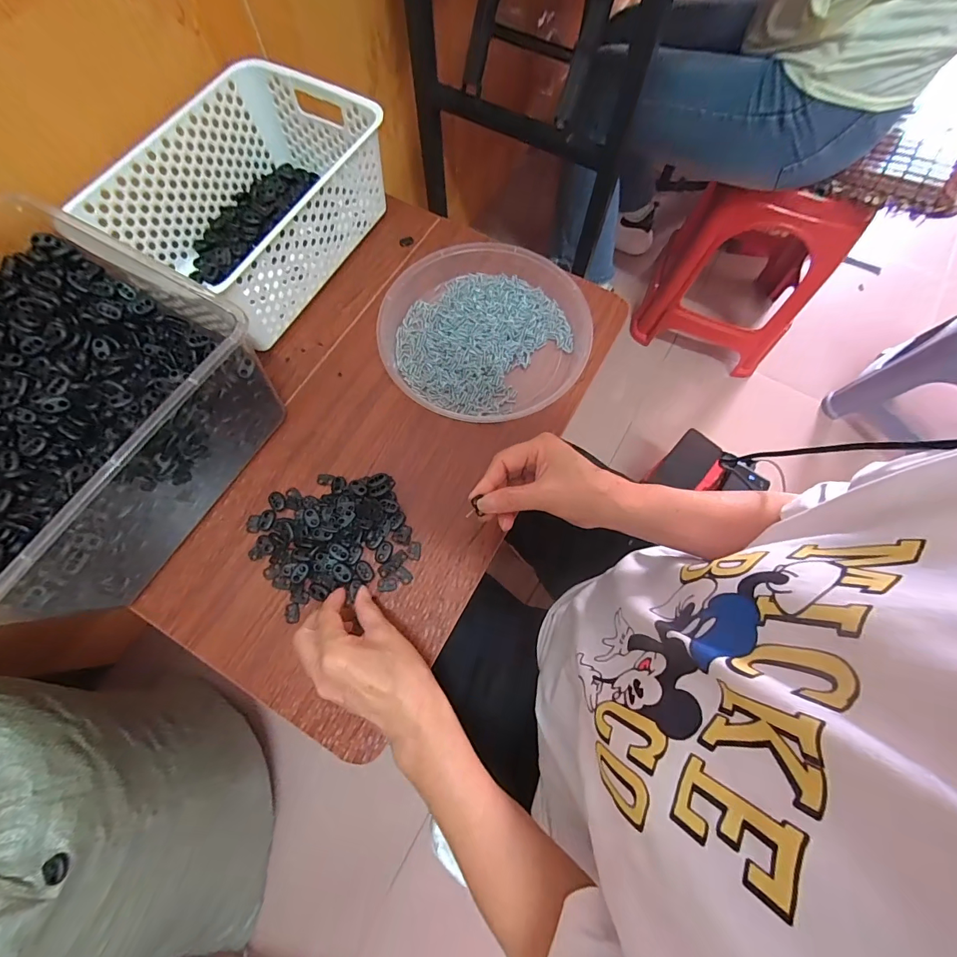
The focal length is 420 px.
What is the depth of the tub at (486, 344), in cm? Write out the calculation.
Edge pixels: (377, 333), (593, 333)
Physical span ≈ 25.1 cm
Span in pixels = 593 − 377 = 216 px
Distance from the camera = focal length × physical span ÷ span in pixels = 420 × 25.1 ÷ 216 = 48.8 cm
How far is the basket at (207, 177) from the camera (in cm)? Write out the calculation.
Edge pixels: (342, 87), (183, 276)
Physical span ≈ 28.9 cm
Span in pixels = √((342 − 183)² + (276 − 87)²) = 247 px
Distance from the camera = focal length × physical span ÷ span in pixels = 420 × 28.9 ÷ 247 = 49.1 cm
